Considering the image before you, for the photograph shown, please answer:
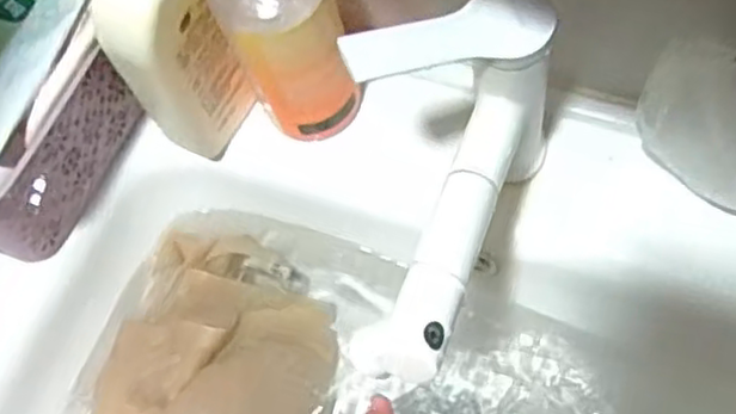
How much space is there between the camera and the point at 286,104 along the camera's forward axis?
0.549 m

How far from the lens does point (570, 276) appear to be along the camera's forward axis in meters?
0.574

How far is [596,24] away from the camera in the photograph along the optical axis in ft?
1.825

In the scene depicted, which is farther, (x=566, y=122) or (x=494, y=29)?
(x=566, y=122)

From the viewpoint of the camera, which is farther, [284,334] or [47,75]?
[284,334]

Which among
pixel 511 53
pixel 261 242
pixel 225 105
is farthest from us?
pixel 261 242

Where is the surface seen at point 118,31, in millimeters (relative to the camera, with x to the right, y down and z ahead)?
(-138, -98, 484)

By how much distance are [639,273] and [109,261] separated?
14.60 inches

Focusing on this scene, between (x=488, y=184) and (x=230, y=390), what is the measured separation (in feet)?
0.832

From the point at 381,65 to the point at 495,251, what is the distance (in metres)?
0.219

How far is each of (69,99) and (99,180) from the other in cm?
8.8

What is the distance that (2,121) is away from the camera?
50.9cm

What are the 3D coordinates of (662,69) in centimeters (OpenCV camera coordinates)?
(17.5, -8.2, 48.3)

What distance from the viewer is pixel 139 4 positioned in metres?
0.472

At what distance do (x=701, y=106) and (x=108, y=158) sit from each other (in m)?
0.391

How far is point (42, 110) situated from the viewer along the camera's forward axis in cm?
51.3

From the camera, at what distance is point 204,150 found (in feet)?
1.952

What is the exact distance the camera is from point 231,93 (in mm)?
574

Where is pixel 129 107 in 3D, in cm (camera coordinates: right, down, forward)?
(-16.3, -6.8, 59.6)

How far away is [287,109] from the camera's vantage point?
0.554 meters

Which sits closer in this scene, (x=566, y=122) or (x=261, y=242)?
(x=566, y=122)

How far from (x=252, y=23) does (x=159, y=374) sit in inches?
9.52

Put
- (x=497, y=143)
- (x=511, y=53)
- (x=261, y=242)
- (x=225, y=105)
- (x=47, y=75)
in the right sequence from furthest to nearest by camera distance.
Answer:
(x=261, y=242)
(x=225, y=105)
(x=47, y=75)
(x=497, y=143)
(x=511, y=53)
